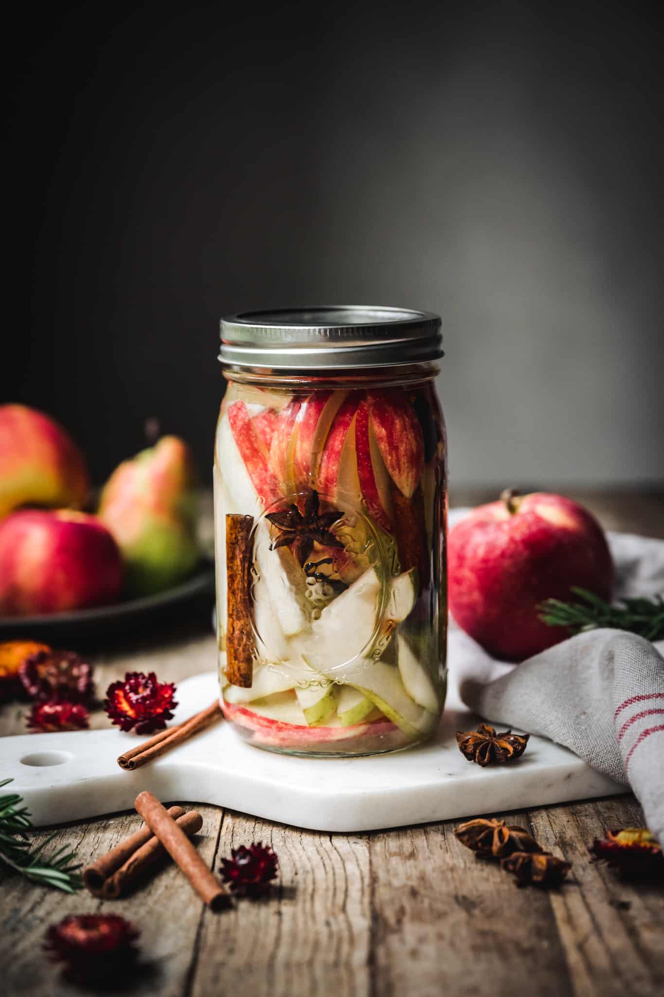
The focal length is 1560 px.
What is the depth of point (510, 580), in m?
0.750
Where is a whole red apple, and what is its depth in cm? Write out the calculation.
Position in the image: (524, 569)
Opposite edges: (464, 629), (583, 509)
Size in pixels = √((583 - 464)² + (629 - 509)²) = 169 px
Physical size ≈ 8.2 cm
Depth = focal length × physical size / size in pixels = 1560 × 8.2 / 169 = 75.7 cm
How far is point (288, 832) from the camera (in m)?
0.612
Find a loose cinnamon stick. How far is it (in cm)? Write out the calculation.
Position in the image: (238, 600)
Opposite edges: (238, 516), (242, 686)
Size in pixels = √((242 - 238)² + (686 - 516)²) = 170 px
Physical size ≈ 6.9 cm
Depth = focal length × physical size / size in pixels = 1560 × 6.9 / 170 = 63.3 cm
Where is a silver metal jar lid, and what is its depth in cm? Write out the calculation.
Position in the image: (331, 337)
Opposite edges: (221, 341), (442, 337)
Size in pixels = √((442 - 221)² + (341 - 337)²) = 221 px
Physical size ≈ 8.6 cm
Depth = focal length × physical size / size in pixels = 1560 × 8.6 / 221 = 60.7 cm
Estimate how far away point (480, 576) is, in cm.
75.5
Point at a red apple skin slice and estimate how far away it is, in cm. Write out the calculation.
Position in the image: (301, 731)
Opposite edges: (225, 717), (394, 731)
Size in pixels = √((394 - 225)² + (731 - 717)²) = 170 px
Physical size ≈ 6.9 cm
Depth = focal length × physical size / size in pixels = 1560 × 6.9 / 170 = 63.3 cm
